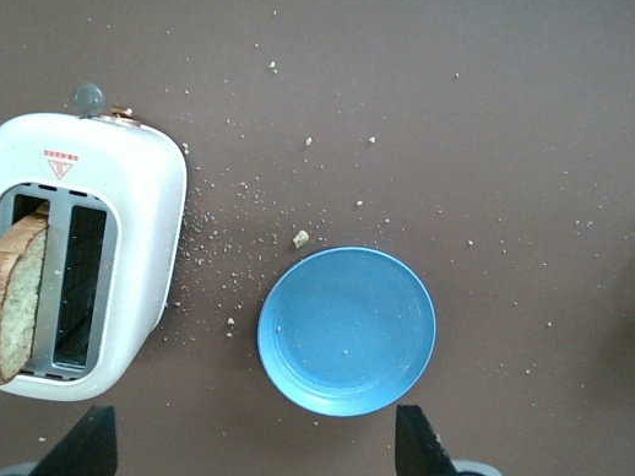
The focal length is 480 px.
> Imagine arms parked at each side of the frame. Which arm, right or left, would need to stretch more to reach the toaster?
Right.
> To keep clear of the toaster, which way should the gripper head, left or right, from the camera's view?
Right.
